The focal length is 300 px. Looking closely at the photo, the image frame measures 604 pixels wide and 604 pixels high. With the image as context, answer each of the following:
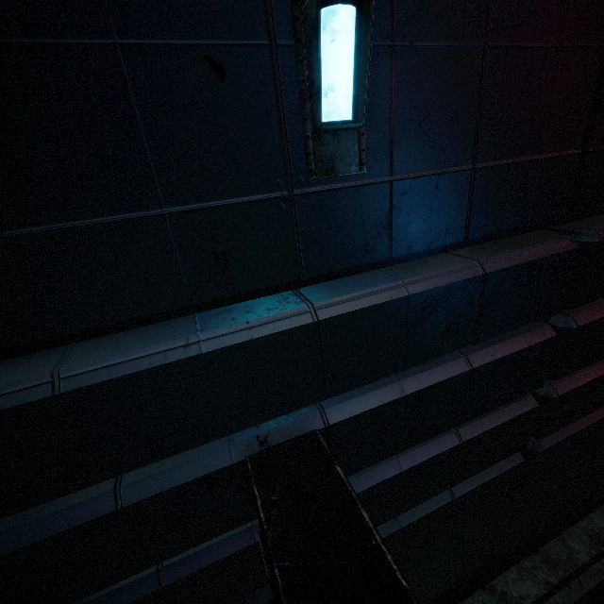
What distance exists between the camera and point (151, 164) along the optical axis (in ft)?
5.20

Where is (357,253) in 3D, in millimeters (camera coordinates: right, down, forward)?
(405, -356, 2215)

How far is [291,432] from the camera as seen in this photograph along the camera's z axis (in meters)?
2.34

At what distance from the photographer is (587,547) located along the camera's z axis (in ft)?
17.9

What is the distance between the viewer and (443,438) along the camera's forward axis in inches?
126

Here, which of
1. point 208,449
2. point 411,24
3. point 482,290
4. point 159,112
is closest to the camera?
point 159,112

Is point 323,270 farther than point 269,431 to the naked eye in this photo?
No

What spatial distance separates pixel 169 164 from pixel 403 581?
7.82ft

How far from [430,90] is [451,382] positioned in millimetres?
2354

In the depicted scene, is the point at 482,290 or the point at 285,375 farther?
the point at 482,290

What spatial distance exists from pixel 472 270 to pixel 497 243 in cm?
73

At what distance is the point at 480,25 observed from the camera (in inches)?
77.5

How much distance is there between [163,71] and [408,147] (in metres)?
1.53

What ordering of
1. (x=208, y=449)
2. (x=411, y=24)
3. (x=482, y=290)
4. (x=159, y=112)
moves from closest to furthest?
(x=159, y=112)
(x=411, y=24)
(x=208, y=449)
(x=482, y=290)

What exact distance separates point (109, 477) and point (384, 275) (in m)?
2.34

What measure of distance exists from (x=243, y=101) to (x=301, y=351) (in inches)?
60.0

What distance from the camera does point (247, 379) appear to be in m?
1.99

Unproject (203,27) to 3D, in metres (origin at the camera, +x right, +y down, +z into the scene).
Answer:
(-0.48, -1.34, 1.47)

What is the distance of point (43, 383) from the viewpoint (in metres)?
1.61

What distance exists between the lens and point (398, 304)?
2.24 meters

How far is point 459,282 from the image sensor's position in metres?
2.39

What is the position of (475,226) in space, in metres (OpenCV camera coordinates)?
(1.45, -0.64, 2.54)

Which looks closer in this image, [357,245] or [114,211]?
[114,211]
